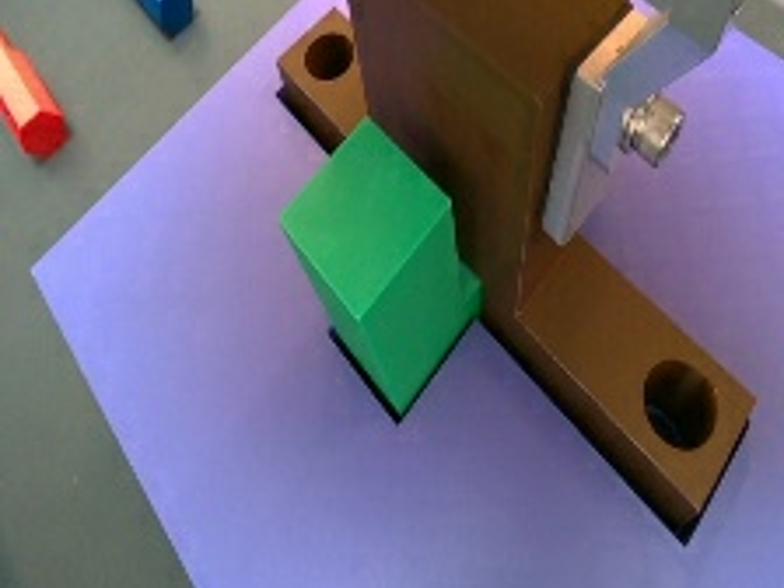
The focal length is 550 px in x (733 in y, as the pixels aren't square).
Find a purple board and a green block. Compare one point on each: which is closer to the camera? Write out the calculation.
Purple board: at (309, 523), depth ~ 15.6 cm
Green block: at (372, 232), depth ~ 12.8 cm
Comparison: 12.8 < 15.6
Closer: green block
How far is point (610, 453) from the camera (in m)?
0.170
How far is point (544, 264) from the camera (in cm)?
17.2
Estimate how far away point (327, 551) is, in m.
0.152
